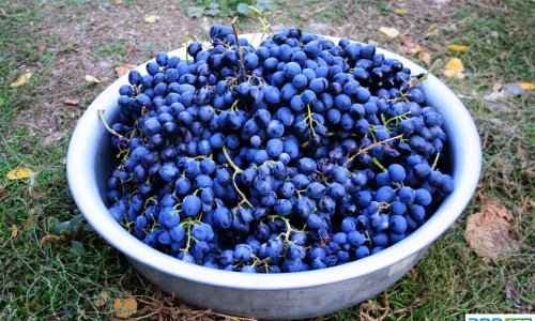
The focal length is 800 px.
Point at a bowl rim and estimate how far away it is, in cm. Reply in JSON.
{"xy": [275, 280], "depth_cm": 69.1}
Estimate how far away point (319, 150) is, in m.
0.769
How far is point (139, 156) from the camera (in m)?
0.769
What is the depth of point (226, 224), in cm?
73.0
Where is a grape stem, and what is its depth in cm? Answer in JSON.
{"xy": [239, 48], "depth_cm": 75.4}
